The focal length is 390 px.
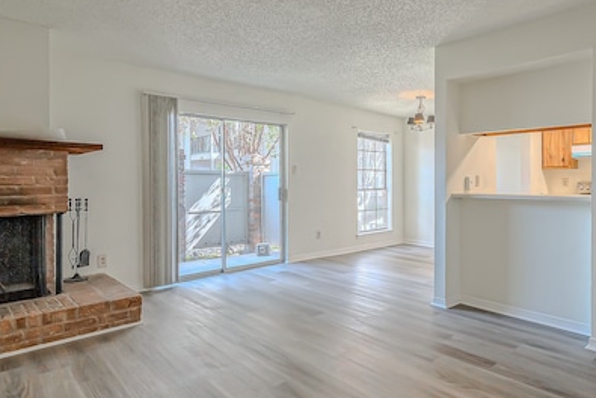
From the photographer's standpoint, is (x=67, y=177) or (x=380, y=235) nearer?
(x=67, y=177)

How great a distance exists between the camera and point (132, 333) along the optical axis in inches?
137

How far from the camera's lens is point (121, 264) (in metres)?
4.82

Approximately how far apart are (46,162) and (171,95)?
171cm

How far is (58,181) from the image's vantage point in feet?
12.8

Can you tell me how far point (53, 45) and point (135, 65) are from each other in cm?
79

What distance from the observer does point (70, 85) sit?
14.9 feet

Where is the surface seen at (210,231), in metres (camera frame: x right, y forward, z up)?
(-1.13, 5.69, -0.45)

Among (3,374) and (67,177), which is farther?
(67,177)

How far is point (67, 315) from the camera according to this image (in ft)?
11.2

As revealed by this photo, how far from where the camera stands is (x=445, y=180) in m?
3.65

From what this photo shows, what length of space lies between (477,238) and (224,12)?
9.92 ft

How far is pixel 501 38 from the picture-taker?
10.4 ft

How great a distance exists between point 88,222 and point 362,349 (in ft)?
10.9

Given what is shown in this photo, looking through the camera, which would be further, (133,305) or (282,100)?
(282,100)

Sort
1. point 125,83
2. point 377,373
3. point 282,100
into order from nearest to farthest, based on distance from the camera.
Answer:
point 377,373
point 125,83
point 282,100

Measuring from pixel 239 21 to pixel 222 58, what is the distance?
1.05 m

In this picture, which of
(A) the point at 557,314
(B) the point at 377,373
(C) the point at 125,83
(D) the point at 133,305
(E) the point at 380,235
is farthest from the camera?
(E) the point at 380,235

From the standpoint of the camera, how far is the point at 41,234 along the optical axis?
3836 millimetres

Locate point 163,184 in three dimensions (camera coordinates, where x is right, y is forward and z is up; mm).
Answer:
(-1504, 4962, 163)

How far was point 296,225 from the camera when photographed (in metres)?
6.29

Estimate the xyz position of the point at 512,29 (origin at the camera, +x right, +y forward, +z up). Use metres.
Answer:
(1.83, 3.08, 1.45)

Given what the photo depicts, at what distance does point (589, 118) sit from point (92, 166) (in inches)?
191
